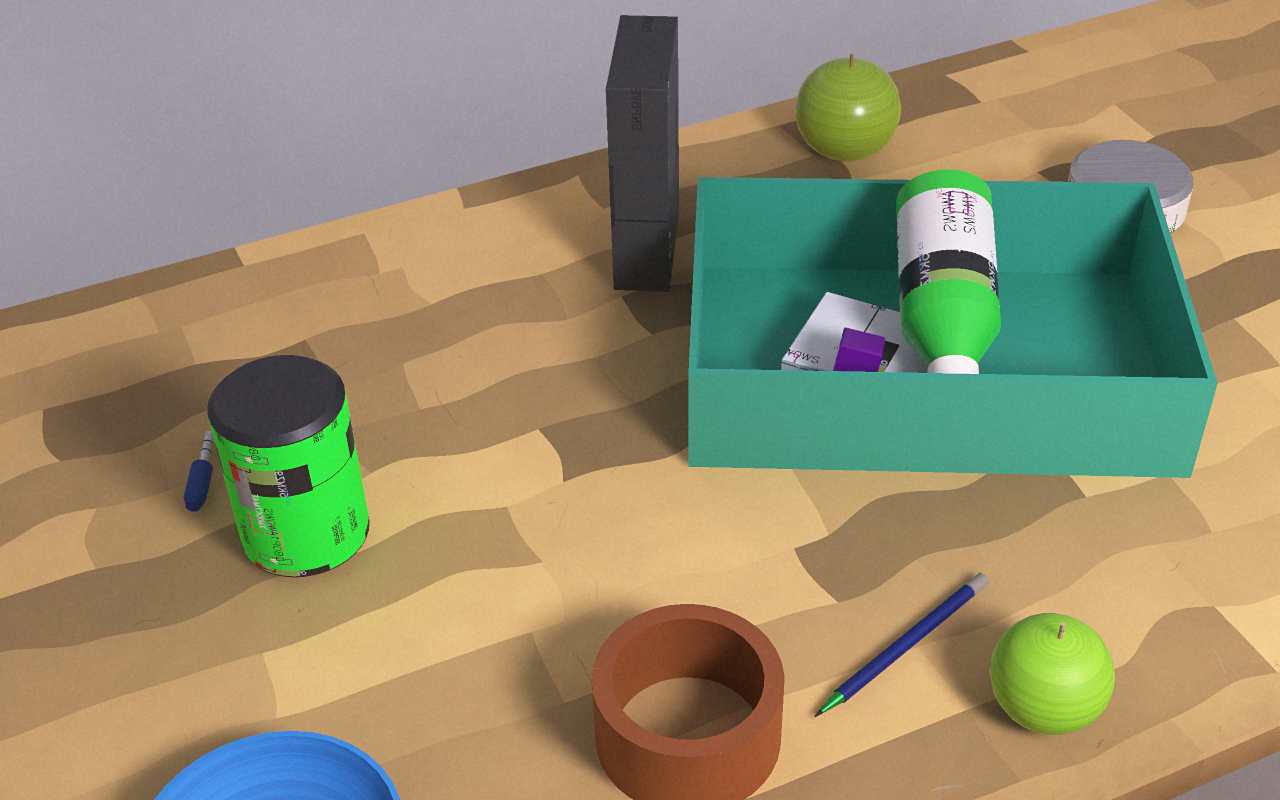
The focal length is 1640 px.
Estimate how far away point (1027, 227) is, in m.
1.102
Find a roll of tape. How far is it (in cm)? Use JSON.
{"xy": [688, 655], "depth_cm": 86.3}
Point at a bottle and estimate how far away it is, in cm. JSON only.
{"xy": [947, 269], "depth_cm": 98.3}
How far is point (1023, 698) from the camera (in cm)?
81.5
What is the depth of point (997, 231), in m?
1.105
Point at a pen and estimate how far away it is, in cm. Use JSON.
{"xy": [905, 642], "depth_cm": 88.0}
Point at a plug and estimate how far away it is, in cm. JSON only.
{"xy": [199, 476], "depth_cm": 98.0}
